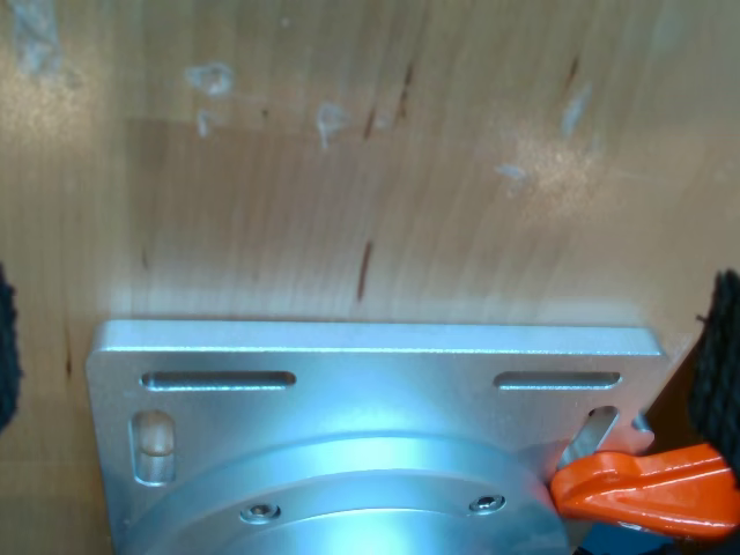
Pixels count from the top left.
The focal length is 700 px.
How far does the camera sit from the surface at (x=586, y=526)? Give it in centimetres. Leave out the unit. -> 21
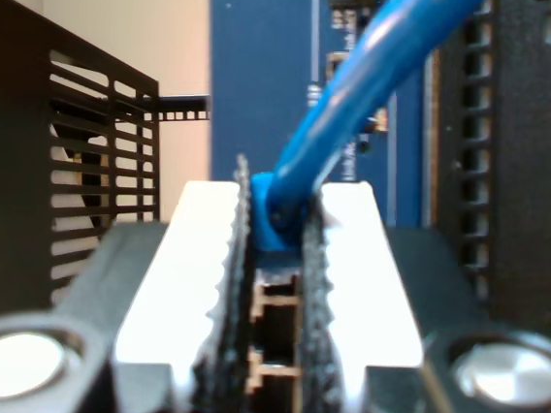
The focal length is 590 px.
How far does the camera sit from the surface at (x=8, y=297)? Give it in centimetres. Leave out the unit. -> 33
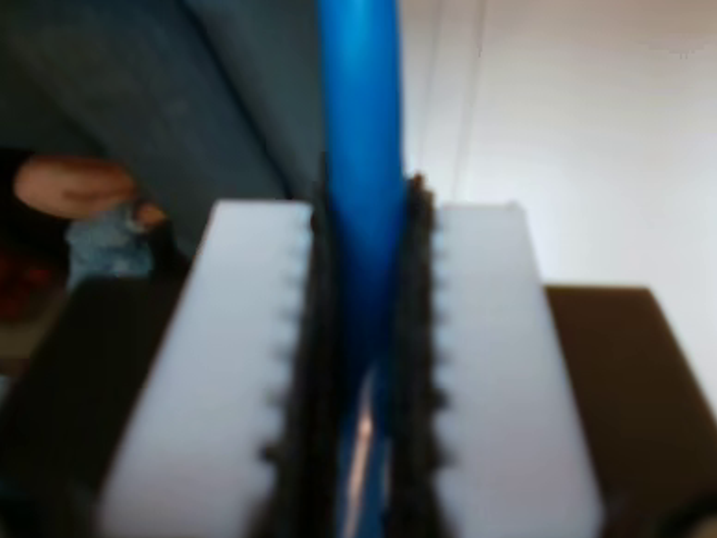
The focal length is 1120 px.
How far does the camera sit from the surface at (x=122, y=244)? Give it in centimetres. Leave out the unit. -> 254
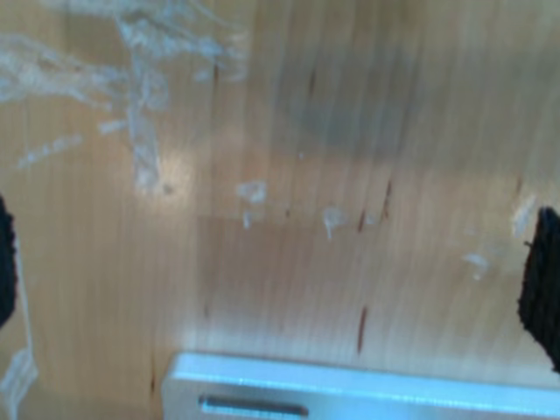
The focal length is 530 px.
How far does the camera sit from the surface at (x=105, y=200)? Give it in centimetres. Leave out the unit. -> 13
